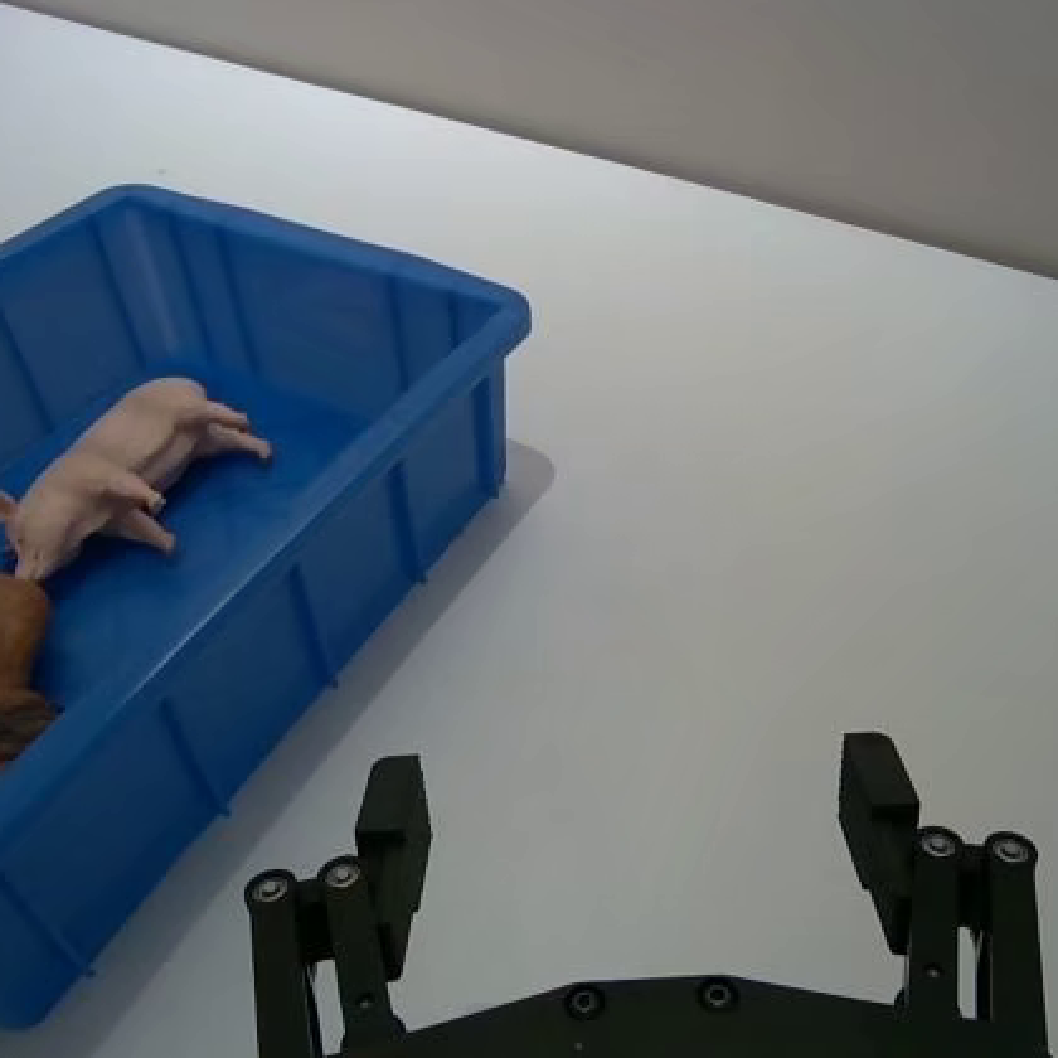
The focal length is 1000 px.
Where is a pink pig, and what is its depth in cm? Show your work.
Pixel: (109, 479)
Opposite edges: (18, 559), (238, 414)
Size in the image = sqrt((238 - 18)^2 + (559 - 414)^2) = 263 px
Actual size: about 8.7 cm
Distance from the camera = focal length * actual size / size in the image = 1000 * 8.7 / 263 = 33.1 cm
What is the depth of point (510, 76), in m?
0.567
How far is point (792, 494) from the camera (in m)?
0.361
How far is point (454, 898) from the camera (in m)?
0.248
